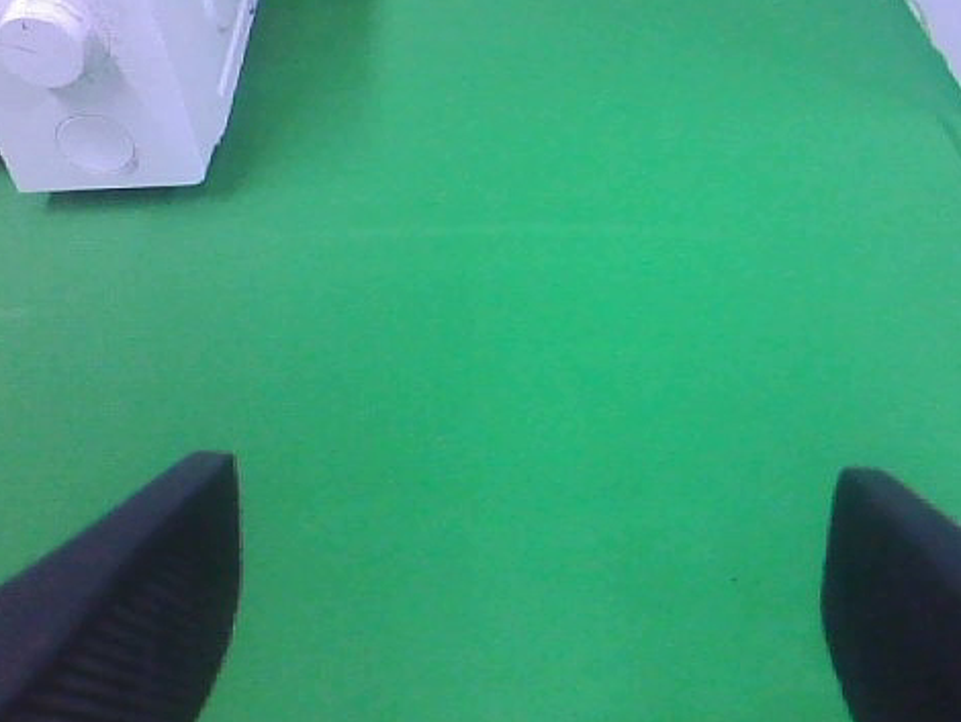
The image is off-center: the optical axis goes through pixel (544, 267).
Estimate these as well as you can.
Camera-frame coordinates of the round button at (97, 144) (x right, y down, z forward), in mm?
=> [-217, -58, 498]
